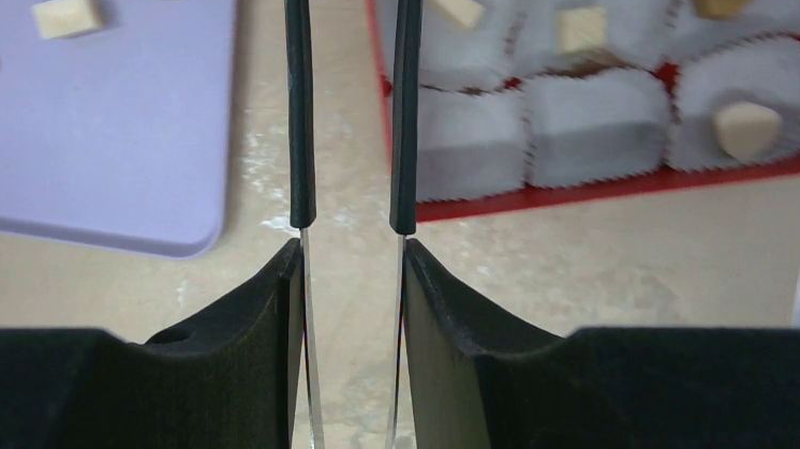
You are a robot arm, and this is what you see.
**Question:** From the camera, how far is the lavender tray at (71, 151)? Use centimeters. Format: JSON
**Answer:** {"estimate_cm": 32.1}

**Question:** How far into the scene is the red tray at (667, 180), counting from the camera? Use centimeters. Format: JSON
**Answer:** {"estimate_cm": 26.3}

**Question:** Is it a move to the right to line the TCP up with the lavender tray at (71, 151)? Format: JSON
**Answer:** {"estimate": false}

